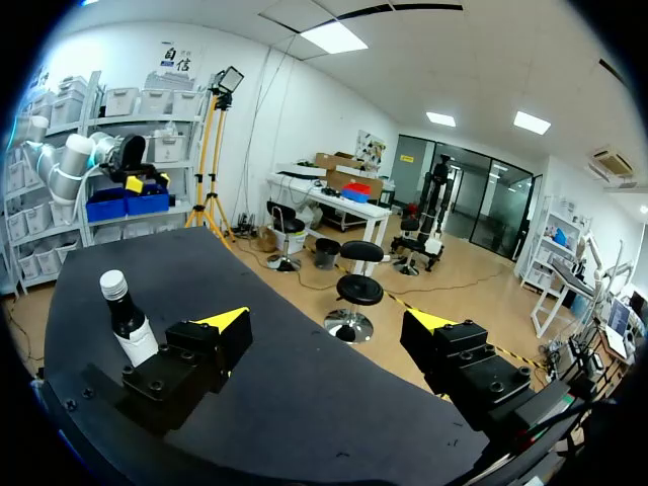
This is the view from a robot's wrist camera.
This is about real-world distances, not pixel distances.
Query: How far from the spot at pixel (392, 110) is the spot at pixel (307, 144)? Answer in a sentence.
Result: The segment joining the spot at pixel (307, 144) and the spot at pixel (392, 110) has a length of 222 centimeters.
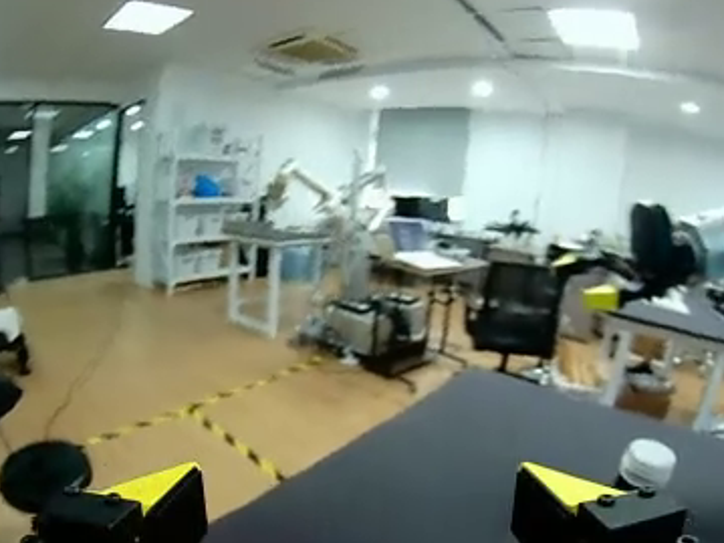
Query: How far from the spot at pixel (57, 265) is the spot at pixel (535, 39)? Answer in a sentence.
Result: The segment joining the spot at pixel (535, 39) and the spot at pixel (57, 265) has a length of 524 centimeters.
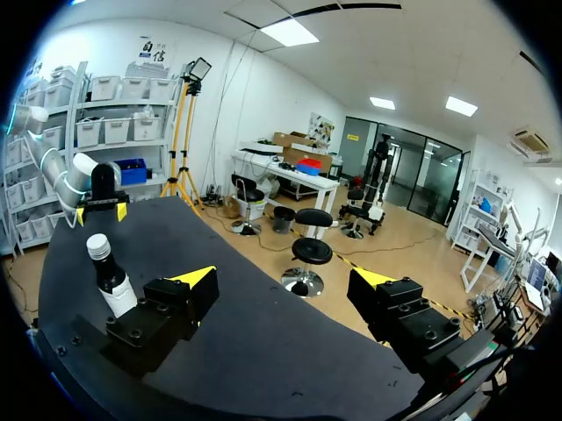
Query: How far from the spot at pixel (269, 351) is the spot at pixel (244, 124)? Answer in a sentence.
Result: The segment joining the spot at pixel (244, 124) and the spot at pixel (269, 351) has a length of 288 centimeters.
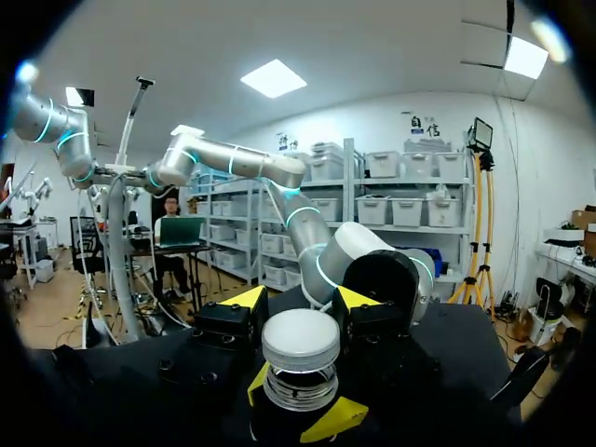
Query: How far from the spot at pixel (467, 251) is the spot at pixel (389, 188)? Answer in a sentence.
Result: The segment joining the spot at pixel (389, 188) and the spot at pixel (467, 251) has a length of 106 centimeters.
